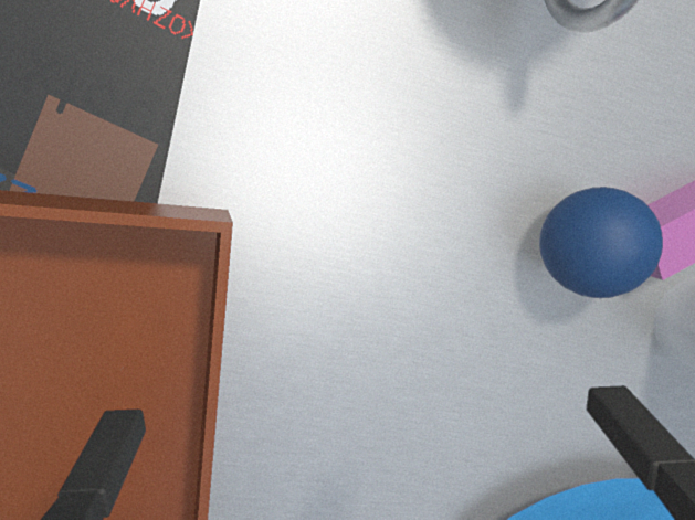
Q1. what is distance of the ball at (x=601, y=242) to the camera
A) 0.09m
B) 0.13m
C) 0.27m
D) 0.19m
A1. C

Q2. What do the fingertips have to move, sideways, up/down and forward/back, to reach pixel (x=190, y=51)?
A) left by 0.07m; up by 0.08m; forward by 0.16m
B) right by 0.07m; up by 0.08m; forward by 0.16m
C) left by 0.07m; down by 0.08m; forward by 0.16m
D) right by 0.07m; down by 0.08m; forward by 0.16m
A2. A

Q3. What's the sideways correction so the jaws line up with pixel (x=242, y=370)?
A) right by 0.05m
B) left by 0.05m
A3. B

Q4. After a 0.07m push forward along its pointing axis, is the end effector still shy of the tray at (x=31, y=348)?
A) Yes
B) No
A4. A

